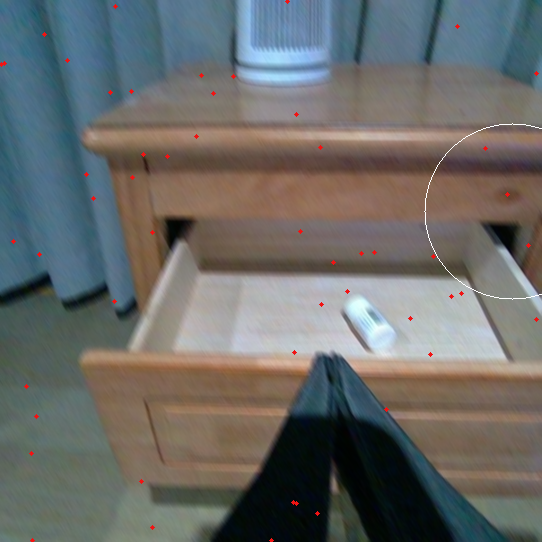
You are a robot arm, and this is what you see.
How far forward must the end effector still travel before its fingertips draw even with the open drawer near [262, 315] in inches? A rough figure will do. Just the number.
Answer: 13
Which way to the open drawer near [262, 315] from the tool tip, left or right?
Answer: left
